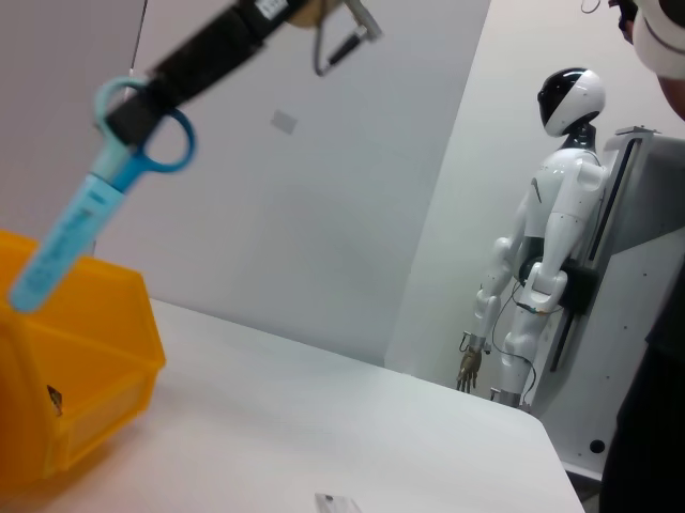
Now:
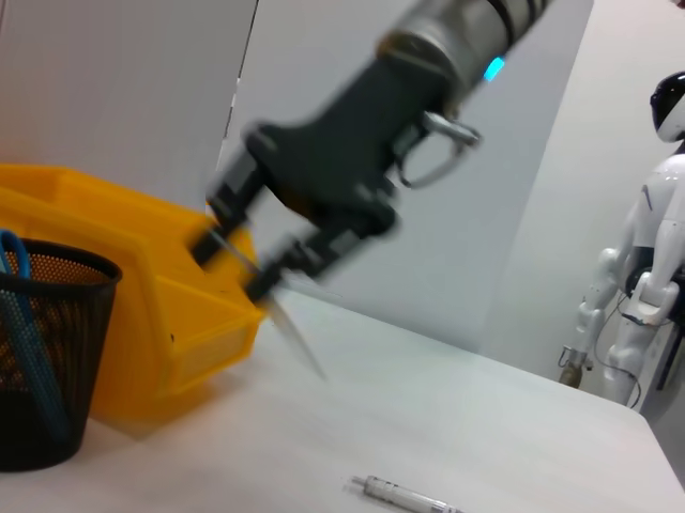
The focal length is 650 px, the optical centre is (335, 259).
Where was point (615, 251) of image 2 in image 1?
[509, 240]
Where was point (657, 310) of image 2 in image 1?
[549, 298]
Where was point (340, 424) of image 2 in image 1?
[247, 473]
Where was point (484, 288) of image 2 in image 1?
[388, 301]
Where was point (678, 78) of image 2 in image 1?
[563, 75]
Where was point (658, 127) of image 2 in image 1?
[546, 122]
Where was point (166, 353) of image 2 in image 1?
[51, 431]
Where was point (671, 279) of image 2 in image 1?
[560, 268]
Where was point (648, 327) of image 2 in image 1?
[540, 314]
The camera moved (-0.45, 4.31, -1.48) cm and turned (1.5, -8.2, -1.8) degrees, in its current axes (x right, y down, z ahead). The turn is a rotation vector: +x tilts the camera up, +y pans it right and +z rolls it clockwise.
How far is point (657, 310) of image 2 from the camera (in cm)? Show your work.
In image 1: (549, 298)
Lens distortion: small
Without the rotation = (549, 298) rotated by (-1.5, 8.2, 1.8) degrees = (657, 327)
Disparity in y = 327 - 310 = 17 px
Pixels from centre = 327 - 259 = 68 px
Depth = (focal length * move down - pixels from centre * move ahead) / disparity = (650 * 4.31 - 68 * (-1.48)) / 17 = (2801.5 - (-100.64)) / 17 = 2902.14 / 17 = 170.7 cm
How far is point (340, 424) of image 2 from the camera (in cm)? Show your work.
In image 1: (247, 473)
Lens distortion: small
Without the rotation = (247, 473) rotated by (-1.5, 8.2, 1.8) degrees = (333, 488)
Disparity in y = 488 - 424 = 64 px
Pixels from centre = 488 - 259 = 229 px
Depth = (focal length * move down - pixels from centre * move ahead) / disparity = (650 * 4.31 - 229 * (-1.48)) / 64 = (2801.5 - (-338.92)) / 64 = 3140.42 / 64 = 49.1 cm
